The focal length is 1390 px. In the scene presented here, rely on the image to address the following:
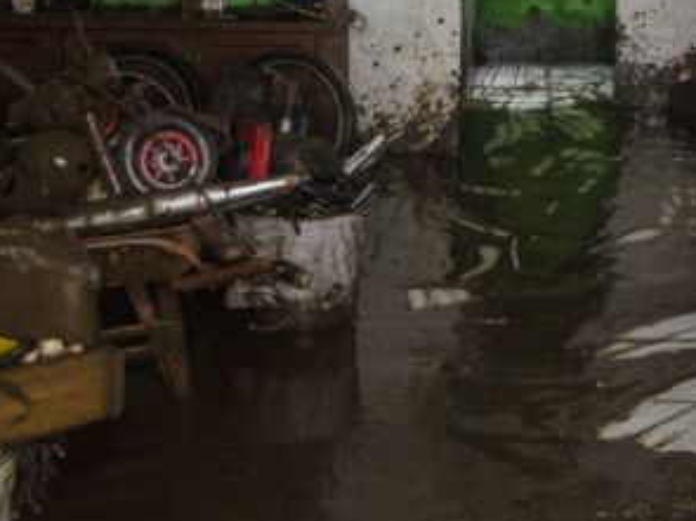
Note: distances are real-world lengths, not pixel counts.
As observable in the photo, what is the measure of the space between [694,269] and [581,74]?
4494 mm

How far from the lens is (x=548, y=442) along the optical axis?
382 centimetres

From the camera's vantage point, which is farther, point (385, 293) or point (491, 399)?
point (385, 293)

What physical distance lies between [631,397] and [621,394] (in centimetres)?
3

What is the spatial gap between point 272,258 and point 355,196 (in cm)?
57

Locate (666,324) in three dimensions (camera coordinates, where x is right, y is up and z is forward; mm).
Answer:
(1089, -220, 4690)

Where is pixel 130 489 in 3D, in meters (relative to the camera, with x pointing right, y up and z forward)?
(-0.55, -0.58, 3.64)

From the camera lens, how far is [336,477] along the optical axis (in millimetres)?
3679

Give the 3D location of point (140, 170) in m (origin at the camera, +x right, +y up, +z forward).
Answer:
(-0.73, 0.32, 4.99)

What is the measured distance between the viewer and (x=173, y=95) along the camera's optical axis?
664 cm

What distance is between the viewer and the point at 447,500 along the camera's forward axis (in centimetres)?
350

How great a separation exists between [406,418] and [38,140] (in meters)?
1.52

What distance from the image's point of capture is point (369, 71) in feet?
24.4

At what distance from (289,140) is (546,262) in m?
1.14

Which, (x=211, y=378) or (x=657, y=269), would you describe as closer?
(x=211, y=378)

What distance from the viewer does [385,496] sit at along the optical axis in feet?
11.7

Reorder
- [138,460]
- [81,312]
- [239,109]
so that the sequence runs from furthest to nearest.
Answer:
[239,109], [138,460], [81,312]

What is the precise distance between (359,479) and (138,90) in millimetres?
2408

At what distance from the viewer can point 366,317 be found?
490 cm

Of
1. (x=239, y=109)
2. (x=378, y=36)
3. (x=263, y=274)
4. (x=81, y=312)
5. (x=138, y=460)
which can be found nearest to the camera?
(x=81, y=312)

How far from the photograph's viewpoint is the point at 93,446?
389 cm

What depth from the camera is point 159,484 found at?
12.0 feet

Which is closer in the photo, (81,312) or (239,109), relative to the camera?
(81,312)
